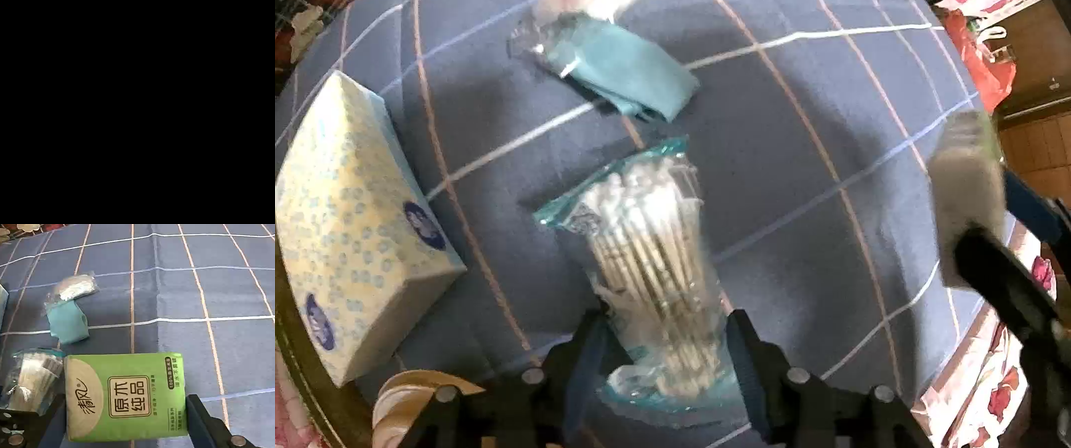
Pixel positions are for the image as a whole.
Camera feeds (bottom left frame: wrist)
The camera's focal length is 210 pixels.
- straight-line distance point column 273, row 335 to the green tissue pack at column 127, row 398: 20.4 centimeters.
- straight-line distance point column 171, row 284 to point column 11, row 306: 25.1 centimeters.
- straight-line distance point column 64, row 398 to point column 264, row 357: 20.8 centimeters.
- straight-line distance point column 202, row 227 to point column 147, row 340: 26.2 centimeters.
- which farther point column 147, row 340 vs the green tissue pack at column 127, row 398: Point column 147, row 340.
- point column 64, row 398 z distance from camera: 10.6 centimeters.
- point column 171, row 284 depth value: 27.6 centimeters.
